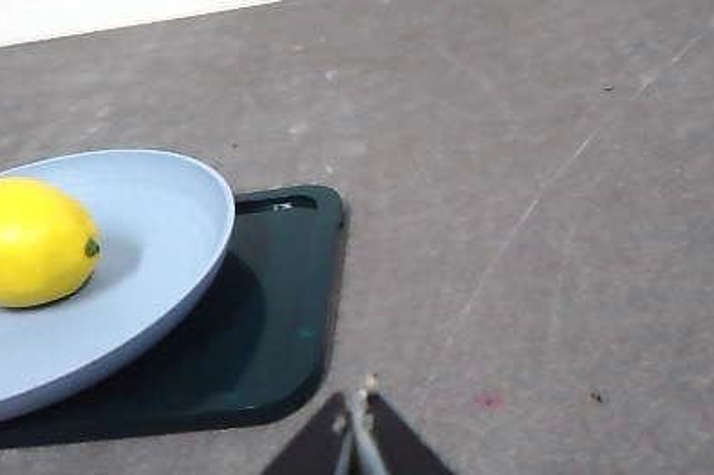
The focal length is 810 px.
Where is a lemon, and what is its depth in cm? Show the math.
Location: (11, 239)
Edges: (14, 177), (14, 306)
Span in the image = 306 - 177 = 129 px
Real span ≈ 5.6 cm
Depth = focal length × real span / span in the image = 810 × 5.6 / 129 = 35.2 cm
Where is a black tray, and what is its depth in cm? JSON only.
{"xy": [244, 358], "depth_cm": 32.4}
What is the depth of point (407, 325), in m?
0.331
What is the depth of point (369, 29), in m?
0.636
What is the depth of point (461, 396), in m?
0.293
